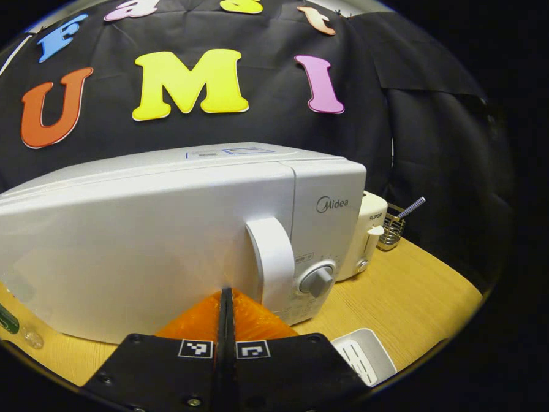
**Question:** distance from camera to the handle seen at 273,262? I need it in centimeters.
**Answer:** Depth: 10.8 centimeters.

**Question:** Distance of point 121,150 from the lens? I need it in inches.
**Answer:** Somewhere near 15.8 inches.

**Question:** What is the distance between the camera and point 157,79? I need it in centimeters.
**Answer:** I'd say 38.0 centimeters.

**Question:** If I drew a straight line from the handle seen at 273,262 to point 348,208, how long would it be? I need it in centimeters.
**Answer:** Roughly 8.4 centimeters in a straight line.

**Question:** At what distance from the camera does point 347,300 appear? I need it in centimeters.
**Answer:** Around 27.8 centimeters.

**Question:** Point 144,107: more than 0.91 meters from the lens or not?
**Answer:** no

